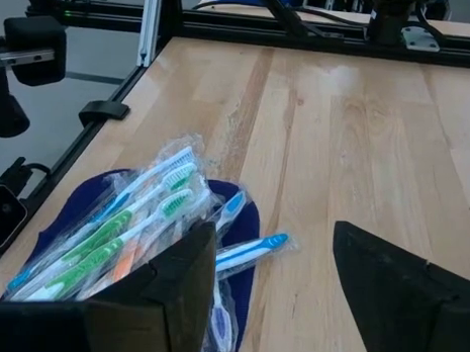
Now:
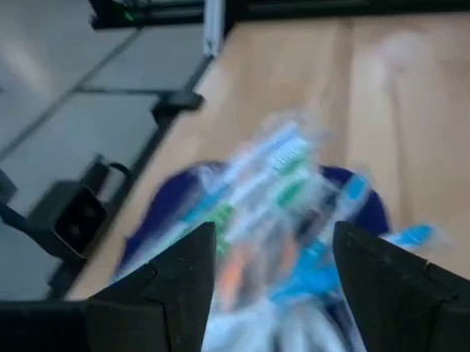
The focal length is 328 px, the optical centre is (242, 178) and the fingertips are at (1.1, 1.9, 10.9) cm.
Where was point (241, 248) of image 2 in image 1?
[134, 247]
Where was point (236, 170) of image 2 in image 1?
[139, 181]
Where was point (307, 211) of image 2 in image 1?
[195, 219]
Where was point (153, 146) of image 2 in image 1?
[77, 150]
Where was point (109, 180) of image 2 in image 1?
[30, 180]
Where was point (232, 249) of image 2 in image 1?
[126, 248]
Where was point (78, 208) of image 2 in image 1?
out of view
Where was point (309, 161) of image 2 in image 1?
[194, 179]
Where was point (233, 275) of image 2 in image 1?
[125, 268]
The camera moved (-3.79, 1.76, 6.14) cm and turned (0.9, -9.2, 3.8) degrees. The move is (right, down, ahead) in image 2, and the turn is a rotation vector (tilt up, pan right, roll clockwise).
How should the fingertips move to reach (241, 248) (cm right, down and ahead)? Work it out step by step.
Match in image 1: (134, 247)
Lens distortion: small
Without the rotation = (134, 247) rotated by (-0.9, 9.2, -3.8) degrees = (194, 255)
Disparity in x = 194 - 241 = -47 px
Pixels from centre = 194 - 242 = -48 px
Depth = (focal length * move right - pixels from centre * move ahead) / disparity = (328 * (-3.79) - (-48) * 6.14) / (-47) = (-1243.12 - (-294.72)) / (-47) = -948.4 / (-47) = 20.2 cm
Right of the camera = (x - centre x) * depth / focal length = (241 - 242) * 20.2 / 328 = -0.1 cm
Down from the camera = (y - centre y) * depth / focal length = (248 - 178) * 20.2 / 328 = 4.3 cm
From the fingertips = (right, down, depth) - fingertips = (-0.1, 4.3, 20.2) - (1.1, 1.9, 10.9) = (-1.2, 2.4, 9.3) cm
Would closing now pinch that exact spot? no
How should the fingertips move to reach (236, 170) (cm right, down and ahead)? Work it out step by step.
Match in image 1: (139, 181)
Lens distortion: small
Without the rotation = (139, 181) rotated by (-0.9, 9.2, -3.8) degrees = (195, 191)
Disparity in x = 195 - 236 = -41 px
Pixels from centre = 195 - 242 = -47 px
Depth = (focal length * move right - pixels from centre * move ahead) / disparity = (328 * (-3.79) - (-47) * 6.14) / (-41) = (-1243.12 - (-288.58)) / (-41) = -954.54 / (-41) = 23.3 cm
Right of the camera = (x - centre x) * depth / focal length = (236 - 242) * 23.3 / 328 = -0.4 cm
Down from the camera = (y - centre y) * depth / focal length = (170 - 178) * 23.3 / 328 = -0.6 cm
From the fingertips = (right, down, depth) - fingertips = (-0.4, -0.6, 23.3) - (1.1, 1.9, 10.9) = (-1.5, -2.5, 12.4) cm
Would closing now pinch that exact spot? no
